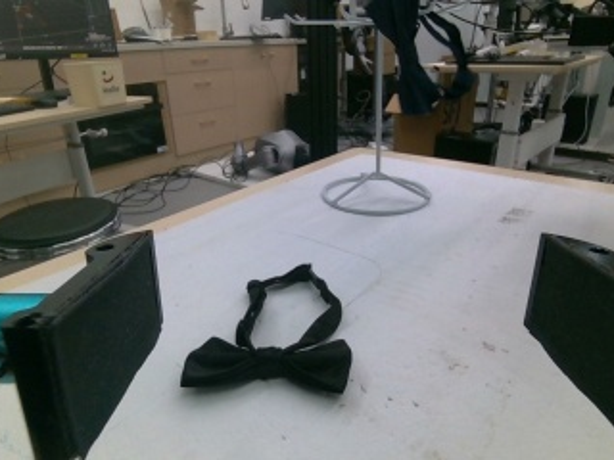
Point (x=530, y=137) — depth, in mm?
Somewhere near 2135 millimetres.
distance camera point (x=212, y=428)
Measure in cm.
22.1 centimetres.
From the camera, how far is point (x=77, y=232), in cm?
103.4 centimetres from the camera.
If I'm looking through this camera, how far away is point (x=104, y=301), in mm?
Looks like 66 millimetres.
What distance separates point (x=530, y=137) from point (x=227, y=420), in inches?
Best guess: 91.4 inches.
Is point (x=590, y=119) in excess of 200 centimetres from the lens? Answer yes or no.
yes
